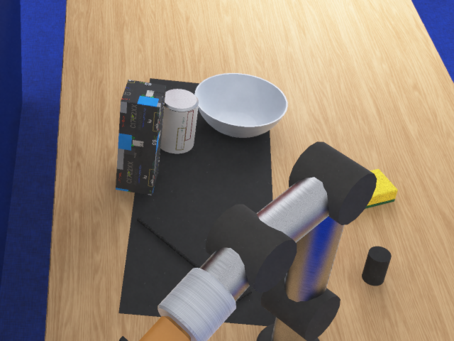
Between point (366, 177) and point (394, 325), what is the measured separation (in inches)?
16.92

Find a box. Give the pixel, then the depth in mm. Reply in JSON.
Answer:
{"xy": [140, 136], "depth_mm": 1667}

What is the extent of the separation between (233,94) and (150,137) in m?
0.38

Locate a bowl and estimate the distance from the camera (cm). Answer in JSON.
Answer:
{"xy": [240, 104], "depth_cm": 199.5}

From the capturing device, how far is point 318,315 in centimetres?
135.3

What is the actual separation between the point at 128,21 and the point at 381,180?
768 mm

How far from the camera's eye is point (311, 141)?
194.2 cm

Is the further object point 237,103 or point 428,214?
point 237,103

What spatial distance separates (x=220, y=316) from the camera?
1151 millimetres

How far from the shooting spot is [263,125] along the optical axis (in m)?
1.85

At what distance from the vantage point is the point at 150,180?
1.73 meters

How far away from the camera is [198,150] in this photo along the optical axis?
6.145 ft

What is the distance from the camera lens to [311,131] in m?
1.97

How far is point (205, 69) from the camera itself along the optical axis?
210.6cm

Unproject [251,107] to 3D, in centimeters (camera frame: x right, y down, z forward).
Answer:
(5.2, -13.2, 199.1)

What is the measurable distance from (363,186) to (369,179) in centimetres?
1.3

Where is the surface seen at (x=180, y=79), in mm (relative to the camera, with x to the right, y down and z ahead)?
(-102, -199, 2065)

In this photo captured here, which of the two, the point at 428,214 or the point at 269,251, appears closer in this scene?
the point at 269,251
